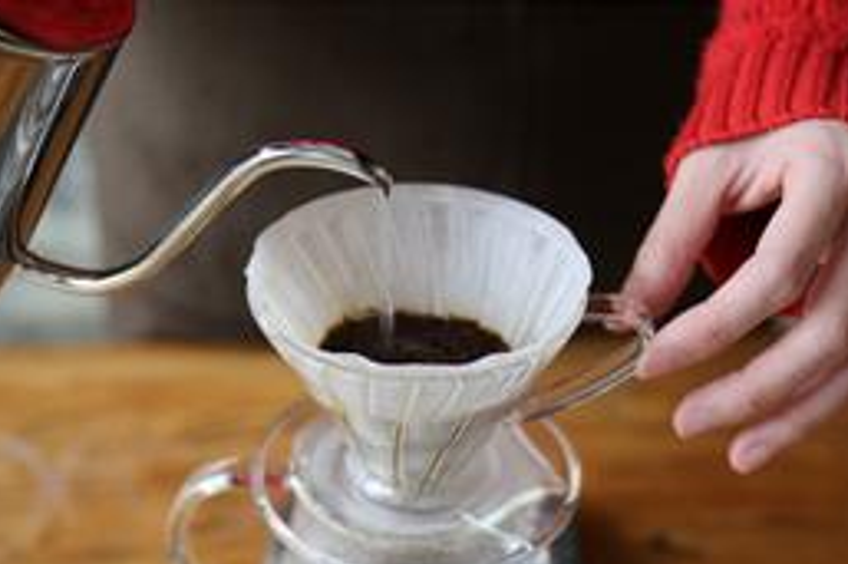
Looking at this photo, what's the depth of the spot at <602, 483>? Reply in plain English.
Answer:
The range from the camera to the spot at <602, 483> is 0.95m.
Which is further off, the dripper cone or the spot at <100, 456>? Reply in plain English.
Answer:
Checking the dripper cone against the spot at <100, 456>, the farther from the camera turns out to be the spot at <100, 456>.
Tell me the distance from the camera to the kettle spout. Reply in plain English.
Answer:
From the lens, the kettle spout is about 0.74m away.
